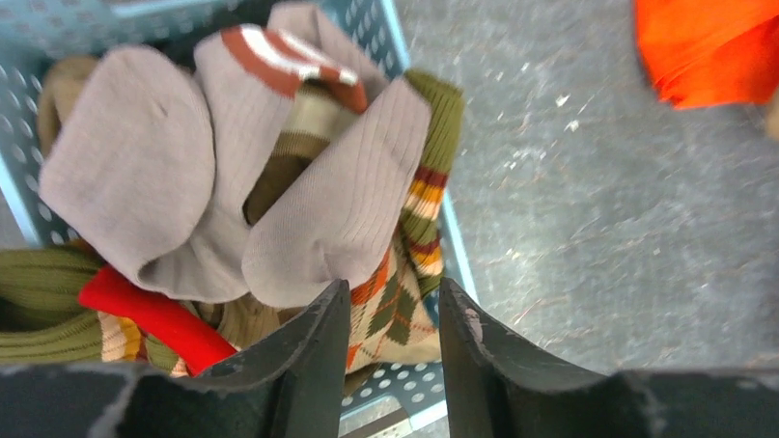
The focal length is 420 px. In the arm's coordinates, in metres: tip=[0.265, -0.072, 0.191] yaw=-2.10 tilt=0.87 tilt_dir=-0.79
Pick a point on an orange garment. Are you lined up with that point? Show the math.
Orange garment: at (720, 45)
Going straight down, the gripper lands at: (363, 267)
Gap right in the image ≈ 0.358 m
Gap up in the image ≈ 0.176 m
Image right, in the arm's axes = (cos(yaw), sin(yaw)) = (cos(-2.10), sin(-2.10)) = (-0.505, -0.863)
Image up, in the arm's axes = (-sin(yaw), cos(yaw)) = (0.863, -0.505)
Move = gap right × image right + gap up × image up = 0.358 × (-0.505, -0.863) + 0.176 × (0.863, -0.505) = (-0.029, -0.398) m
Goal = tip + move = (0.265, -0.072) + (-0.029, -0.398) = (0.236, -0.470) m
Distance to move = √((-0.029)² + (-0.398)²) = 0.399 m
Lined up (within 0.02 m)? 0.399 ≥ 0.02, so no
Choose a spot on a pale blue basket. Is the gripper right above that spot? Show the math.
Pale blue basket: at (38, 31)
Going straight down, the gripper lands at: (363, 267)
Gap right in the image ≈ -0.156 m
Gap up in the image ≈ 0.122 m
Image right, in the arm's axes = (cos(yaw), sin(yaw)) = (cos(-2.10), sin(-2.10)) = (-0.505, -0.863)
Image up, in the arm's axes = (-sin(yaw), cos(yaw)) = (0.863, -0.505)
Move = gap right × image right + gap up × image up = -0.156 × (-0.505, -0.863) + 0.122 × (0.863, -0.505) = (0.184, 0.073) m
Goal = tip + move = (0.265, -0.072) + (0.184, 0.073) = (0.449, 0.001) m
Distance to move = √(0.184² + 0.073²) = 0.198 m
Lined up (within 0.02 m)? 0.198 ≥ 0.02, so no
